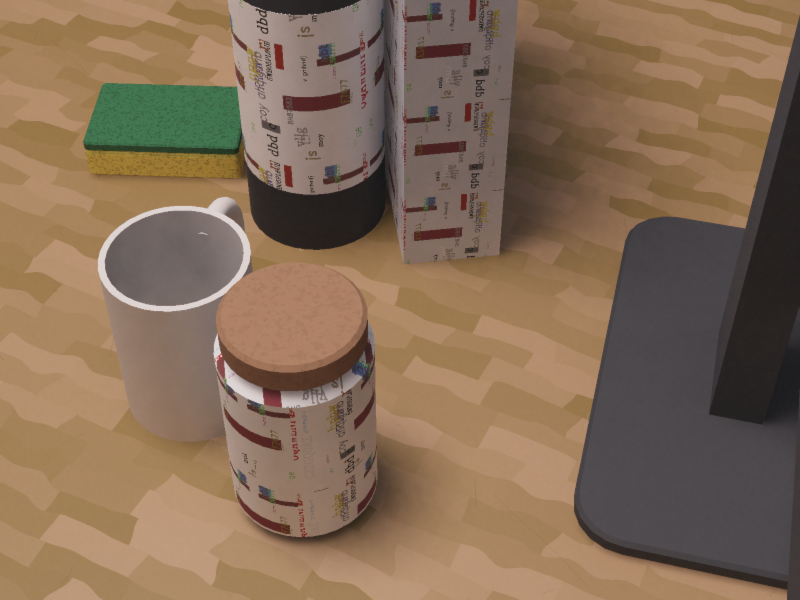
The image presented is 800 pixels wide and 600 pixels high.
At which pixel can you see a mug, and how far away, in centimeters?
(179, 335), 57.6 centimeters

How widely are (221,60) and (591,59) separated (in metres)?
0.235

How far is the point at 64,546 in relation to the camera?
58.9 cm

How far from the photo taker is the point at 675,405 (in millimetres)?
632

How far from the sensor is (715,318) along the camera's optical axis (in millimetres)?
672

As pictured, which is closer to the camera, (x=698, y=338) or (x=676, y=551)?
(x=676, y=551)

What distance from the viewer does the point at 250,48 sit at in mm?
639

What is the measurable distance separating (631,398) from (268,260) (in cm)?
21.0

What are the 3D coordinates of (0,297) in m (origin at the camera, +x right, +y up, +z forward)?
(-0.209, 0.001, 0.696)

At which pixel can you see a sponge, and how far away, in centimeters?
(166, 131), 75.3 centimeters

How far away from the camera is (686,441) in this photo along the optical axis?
0.617m

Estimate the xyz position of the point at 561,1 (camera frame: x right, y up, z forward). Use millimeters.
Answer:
(108, 200, 889)

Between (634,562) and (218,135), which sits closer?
(634,562)

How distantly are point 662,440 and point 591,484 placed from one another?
44 mm

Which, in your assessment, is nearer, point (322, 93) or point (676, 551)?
point (676, 551)

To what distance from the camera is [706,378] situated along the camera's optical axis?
644mm

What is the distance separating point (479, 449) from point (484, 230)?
5.19 inches

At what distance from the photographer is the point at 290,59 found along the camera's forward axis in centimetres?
63.2

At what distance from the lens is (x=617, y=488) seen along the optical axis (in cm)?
59.8
